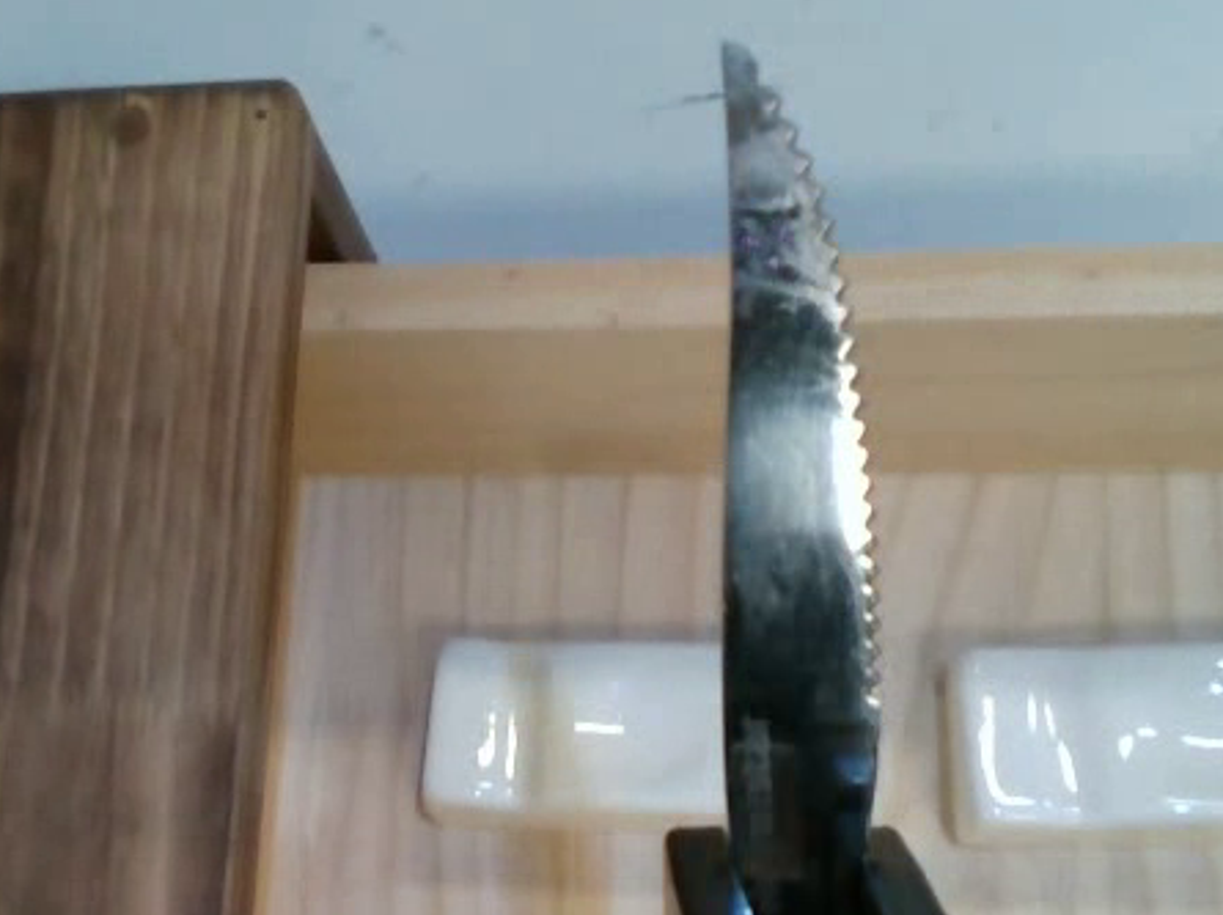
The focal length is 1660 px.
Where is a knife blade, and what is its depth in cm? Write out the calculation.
Position in the image: (801, 589)
Edge pixels: (726, 574), (872, 570)
Apparent size = sqrt((872 - 726)**2 + (574 - 570)**2) = 146 px
Physical size ~ 1.4 cm
Distance from the camera = focal length * physical size / apparent size = 1660 * 1.4 / 146 = 15.9 cm
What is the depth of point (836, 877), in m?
0.169
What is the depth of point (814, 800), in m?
0.167
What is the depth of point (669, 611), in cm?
41.1
